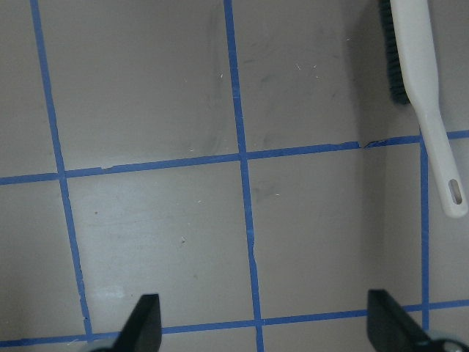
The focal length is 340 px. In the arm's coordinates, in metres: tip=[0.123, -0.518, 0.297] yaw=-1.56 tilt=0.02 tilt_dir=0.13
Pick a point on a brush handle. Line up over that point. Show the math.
Brush handle: pixel (411, 14)
Where the gripper would land: (247, 201)
Offset right in the image ≈ 0.184 m
Offset up in the image ≈ 0.215 m
Image right, in the arm's axes = (cos(yaw), sin(yaw)) = (cos(-1.56), sin(-1.56)) = (0.011, -1.000)
Image up, in the arm's axes = (-sin(yaw), cos(yaw)) = (1.000, 0.011)
Move = offset right × image right + offset up × image up = 0.184 × (0.011, -1.000) + 0.215 × (1.000, 0.011) = (0.217, -0.182) m
New position = tip + move = (0.123, -0.518) + (0.217, -0.182) = (0.340, -0.700) m
Length of the move = √(0.217² + (-0.182)²) = 0.283 m
Lined up before moving (within 0.02 m)? 0.283 ≥ 0.02, so no
